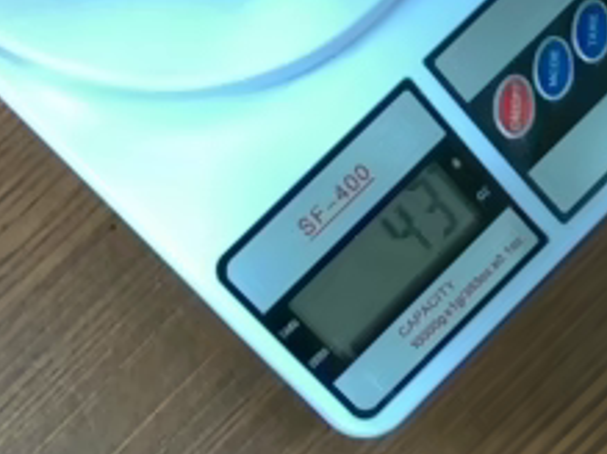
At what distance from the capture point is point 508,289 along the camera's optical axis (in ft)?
0.753

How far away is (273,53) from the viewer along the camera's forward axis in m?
0.216

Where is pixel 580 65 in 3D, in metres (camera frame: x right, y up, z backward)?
(0.071, 0.041, -0.232)

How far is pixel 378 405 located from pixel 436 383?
1.6 centimetres

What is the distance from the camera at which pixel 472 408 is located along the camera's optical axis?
243mm

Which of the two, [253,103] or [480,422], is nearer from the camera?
[253,103]

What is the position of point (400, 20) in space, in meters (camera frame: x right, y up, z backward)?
(0.024, 0.050, -0.226)

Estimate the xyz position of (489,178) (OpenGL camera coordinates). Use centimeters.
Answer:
(4.8, 1.2, -22.9)

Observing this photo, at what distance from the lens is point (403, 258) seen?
22.6cm

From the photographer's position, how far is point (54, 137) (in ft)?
0.724

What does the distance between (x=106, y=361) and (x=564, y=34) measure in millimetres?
145

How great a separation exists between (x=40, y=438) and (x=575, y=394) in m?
0.146

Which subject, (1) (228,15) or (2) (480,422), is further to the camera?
(2) (480,422)

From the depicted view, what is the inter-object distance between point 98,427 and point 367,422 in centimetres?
7.1

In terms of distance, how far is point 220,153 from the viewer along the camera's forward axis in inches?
8.70

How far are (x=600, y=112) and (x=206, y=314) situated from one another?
0.116 metres

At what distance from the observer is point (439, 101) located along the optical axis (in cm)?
22.7

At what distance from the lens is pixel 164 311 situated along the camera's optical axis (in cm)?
24.1

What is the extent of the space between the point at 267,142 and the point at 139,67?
3.3cm

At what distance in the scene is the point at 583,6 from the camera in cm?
23.2
